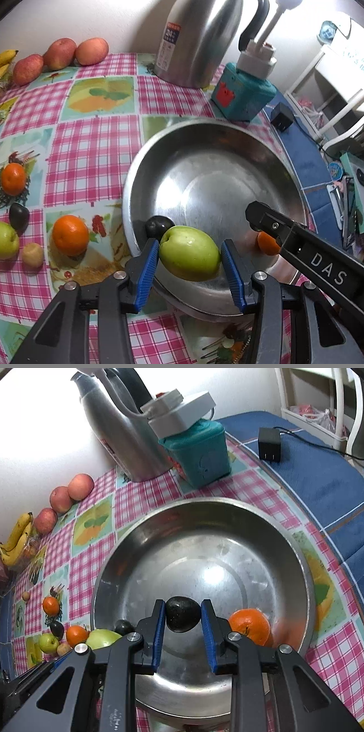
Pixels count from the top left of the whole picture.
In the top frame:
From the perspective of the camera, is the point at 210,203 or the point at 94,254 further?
the point at 210,203

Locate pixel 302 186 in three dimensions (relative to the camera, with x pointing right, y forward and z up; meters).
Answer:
(0.225, 0.267, -0.003)

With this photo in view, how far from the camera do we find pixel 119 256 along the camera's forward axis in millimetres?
146

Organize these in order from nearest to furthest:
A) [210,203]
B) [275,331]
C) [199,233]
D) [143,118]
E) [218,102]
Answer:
[275,331], [199,233], [210,203], [143,118], [218,102]

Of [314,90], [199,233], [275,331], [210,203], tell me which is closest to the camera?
[275,331]

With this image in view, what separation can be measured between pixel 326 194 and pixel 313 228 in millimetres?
129

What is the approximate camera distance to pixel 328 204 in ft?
0.92

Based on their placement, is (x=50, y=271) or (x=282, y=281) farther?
(x=282, y=281)

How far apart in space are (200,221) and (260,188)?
10.8cm

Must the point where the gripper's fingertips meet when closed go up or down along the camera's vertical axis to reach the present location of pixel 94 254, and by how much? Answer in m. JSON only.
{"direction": "down", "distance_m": 0.022}

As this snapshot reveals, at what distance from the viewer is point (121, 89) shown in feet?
0.81

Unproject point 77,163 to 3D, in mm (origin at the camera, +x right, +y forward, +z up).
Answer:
(-122, 175, 24)

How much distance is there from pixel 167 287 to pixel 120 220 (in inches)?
3.16

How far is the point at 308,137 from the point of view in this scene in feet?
1.22

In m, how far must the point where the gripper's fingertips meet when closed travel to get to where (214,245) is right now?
0.02

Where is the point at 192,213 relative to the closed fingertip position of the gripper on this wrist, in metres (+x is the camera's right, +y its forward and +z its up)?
(0.007, 0.060, 0.012)

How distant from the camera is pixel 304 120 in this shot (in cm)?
44.8

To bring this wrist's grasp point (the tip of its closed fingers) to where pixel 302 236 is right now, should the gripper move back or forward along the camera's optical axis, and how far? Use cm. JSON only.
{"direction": "back", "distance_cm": 5.9}

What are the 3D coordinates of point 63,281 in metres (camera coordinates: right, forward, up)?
(-0.118, 0.117, -0.094)

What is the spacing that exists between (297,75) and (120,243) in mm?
751

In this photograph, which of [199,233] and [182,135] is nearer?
[199,233]

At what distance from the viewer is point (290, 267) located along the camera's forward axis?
6.38 inches

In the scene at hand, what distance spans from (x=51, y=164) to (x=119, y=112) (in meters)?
0.12

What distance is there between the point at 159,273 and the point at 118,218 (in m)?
0.07

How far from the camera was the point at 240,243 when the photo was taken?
18.5cm

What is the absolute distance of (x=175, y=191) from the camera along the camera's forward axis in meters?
0.19

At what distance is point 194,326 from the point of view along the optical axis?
0.13 meters
